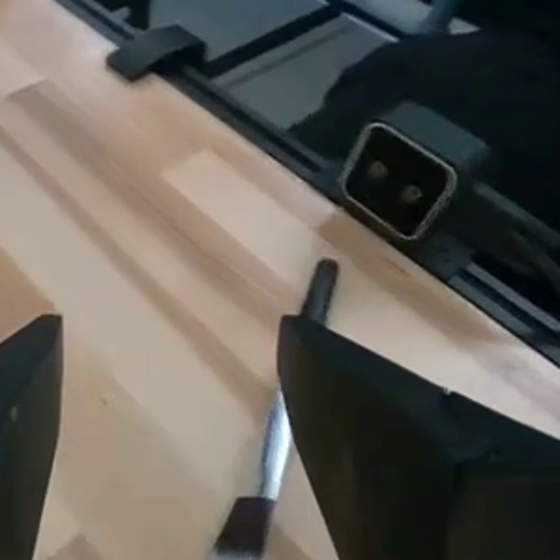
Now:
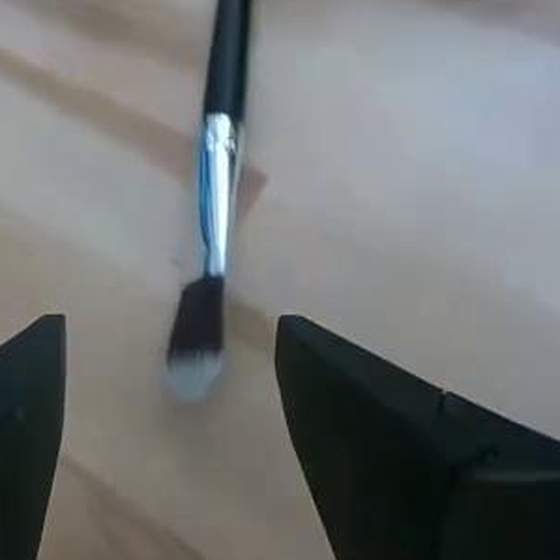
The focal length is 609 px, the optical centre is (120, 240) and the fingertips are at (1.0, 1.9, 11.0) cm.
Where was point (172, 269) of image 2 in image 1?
[229, 476]
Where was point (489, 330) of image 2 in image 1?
out of view
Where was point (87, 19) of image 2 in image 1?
[210, 268]
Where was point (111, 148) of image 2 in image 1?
[206, 373]
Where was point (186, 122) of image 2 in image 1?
[264, 372]
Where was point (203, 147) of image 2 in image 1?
[272, 402]
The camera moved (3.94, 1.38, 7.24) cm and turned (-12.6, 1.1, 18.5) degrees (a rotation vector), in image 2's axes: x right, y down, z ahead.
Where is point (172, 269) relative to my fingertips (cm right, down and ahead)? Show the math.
Match in image 1: (229, 476)
Lens distortion: small
With the camera's turn undone = (229, 476) rotated by (12.6, -1.1, -18.5) degrees = (257, 292)
Shift in x = 257 - 172 = 85 px
Pixels from centre = 257 - 120 = 137 px
Depth = (focal length × move right - pixels from centre × move ahead) / shift = (609 × 3.94 - 137 × 7.24) / 85 = (2399.46 - 991.88) / 85 = 1407.58 / 85 = 16.6 cm
Right of the camera = (x - centre x) × depth / focal length = (172 - 120) × 16.6 / 609 = 1.4 cm
Down from the camera = (y - centre y) × depth / focal length = (269 - 240) × 16.6 / 609 = 0.8 cm
From the fingertips = (right, down, depth) - fingertips = (1.4, 0.8, 16.6) - (1.0, 1.9, 11.0) = (0.4, -1.1, 5.6) cm
Between the fingers? no
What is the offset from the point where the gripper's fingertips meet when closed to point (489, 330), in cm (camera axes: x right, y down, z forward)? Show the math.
Match in image 1: out of view, so can't triangulate
Depth by eye ≈ 14.1 cm
Right of the camera ≈ 8.7 cm
Down from the camera ≈ 2.1 cm
From the fingertips = (right, down, depth) - fingertips = (8.7, 2.1, 14.1) - (1.0, 1.9, 11.0) = (7.7, 0.2, 3.1) cm
Between the fingers? no
